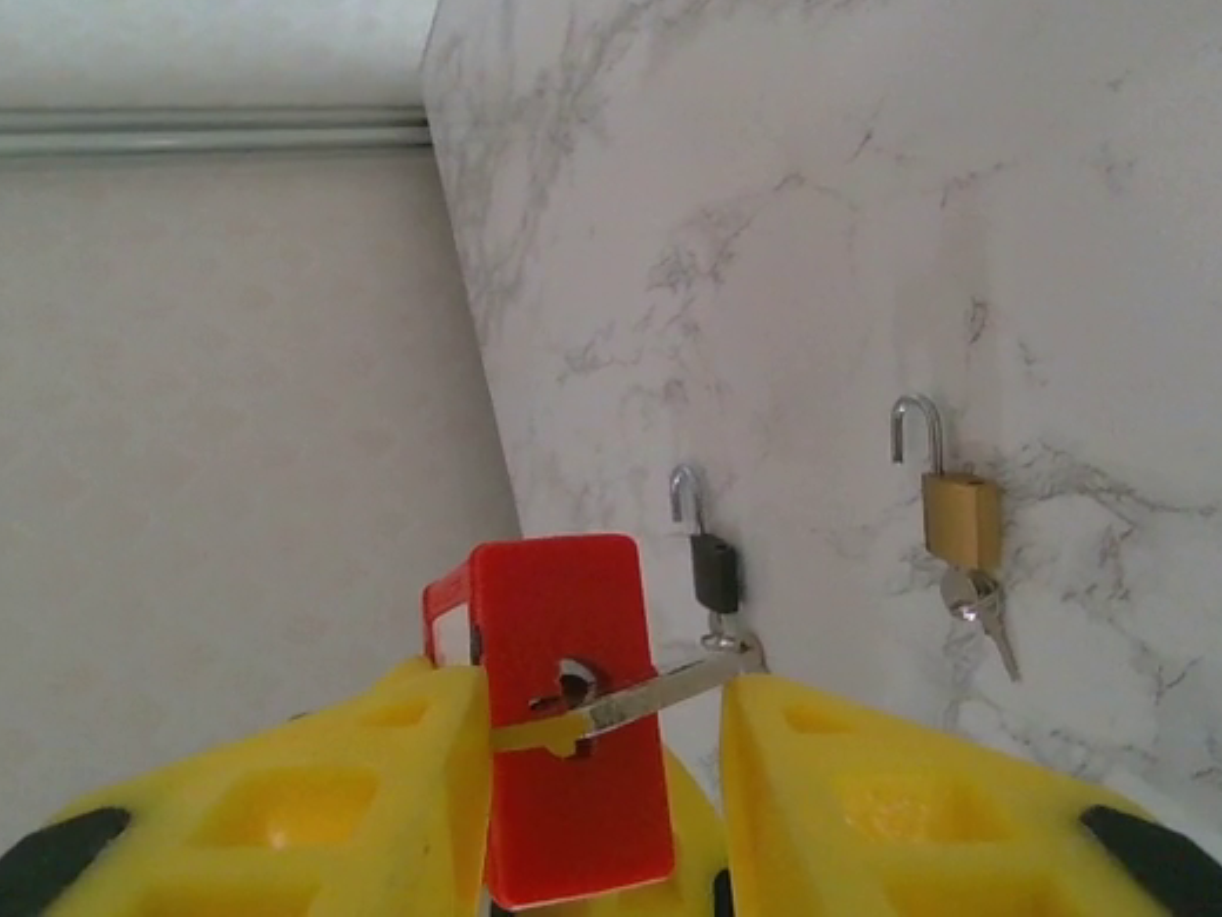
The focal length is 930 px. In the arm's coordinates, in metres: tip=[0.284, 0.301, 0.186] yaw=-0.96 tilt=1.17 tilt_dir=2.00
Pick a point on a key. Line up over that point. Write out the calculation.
Key: at (661, 687)
Spot straight below the gripper: (625, 712)
Gap right in the image ≈ -0.002 m
Gap up in the image ≈ 0.001 m
Image right, in the arm's axes = (cos(yaw), sin(yaw)) = (cos(-0.96), sin(-0.96)) = (0.574, -0.819)
Image up, in the arm's axes = (-sin(yaw), cos(yaw)) = (0.819, 0.574)
Move = gap right × image right + gap up × image up = -0.002 × (0.574, -0.819) + 0.001 × (0.819, 0.574) = (0.000, 0.002) m
Target = tip + move = (0.284, 0.301) + (0.000, 0.002) = (0.284, 0.303) m
Length of the move = √(0.000² + 0.002²) = 0.002 m
Lined up to begin with (within 0.02 m)? 0.002 < 0.02, so yes
